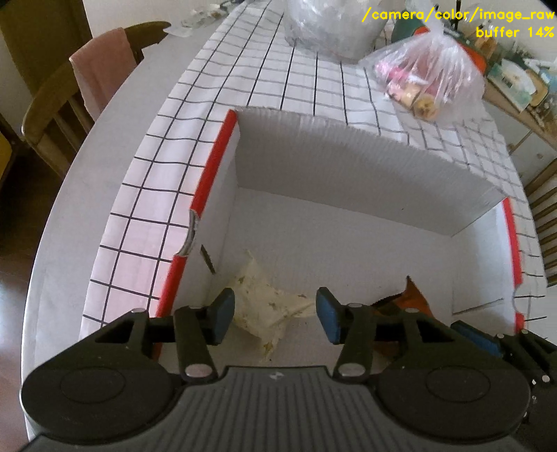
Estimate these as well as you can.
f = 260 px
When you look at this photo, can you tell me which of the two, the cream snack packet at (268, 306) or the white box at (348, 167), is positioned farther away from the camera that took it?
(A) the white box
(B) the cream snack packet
A
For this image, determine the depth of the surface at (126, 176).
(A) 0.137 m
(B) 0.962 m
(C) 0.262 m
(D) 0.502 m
C
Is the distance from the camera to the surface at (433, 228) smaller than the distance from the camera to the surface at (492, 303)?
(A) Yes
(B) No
B
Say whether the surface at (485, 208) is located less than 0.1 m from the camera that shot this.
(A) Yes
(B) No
B
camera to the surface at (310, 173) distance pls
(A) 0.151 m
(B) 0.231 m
B
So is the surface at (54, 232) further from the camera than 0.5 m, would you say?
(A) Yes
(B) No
B
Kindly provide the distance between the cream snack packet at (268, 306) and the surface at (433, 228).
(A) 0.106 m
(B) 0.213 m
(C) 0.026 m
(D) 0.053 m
B
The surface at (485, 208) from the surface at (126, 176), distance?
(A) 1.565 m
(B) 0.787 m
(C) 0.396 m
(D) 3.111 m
C
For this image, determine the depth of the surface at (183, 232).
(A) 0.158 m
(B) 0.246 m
B
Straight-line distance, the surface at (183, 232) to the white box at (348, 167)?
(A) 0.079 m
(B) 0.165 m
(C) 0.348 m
B
